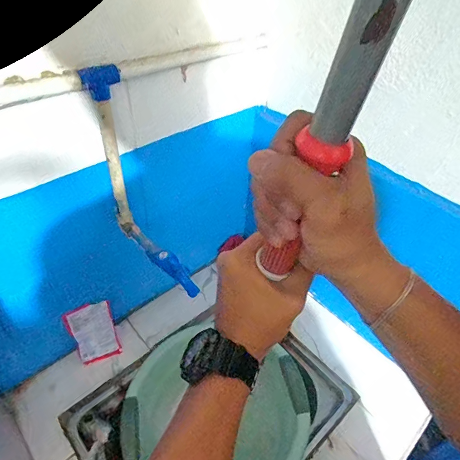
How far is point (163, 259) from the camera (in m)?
0.510
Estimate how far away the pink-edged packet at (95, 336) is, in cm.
74.5
